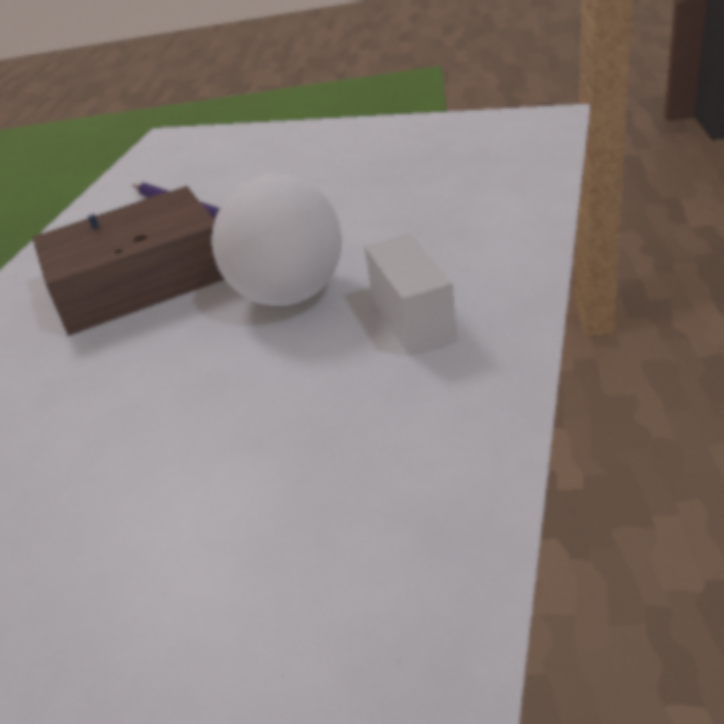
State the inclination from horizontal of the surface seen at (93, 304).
90 deg
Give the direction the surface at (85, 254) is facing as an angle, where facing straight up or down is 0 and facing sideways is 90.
0 deg
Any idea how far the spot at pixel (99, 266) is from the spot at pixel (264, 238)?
11 centimetres
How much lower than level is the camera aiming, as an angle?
37 deg
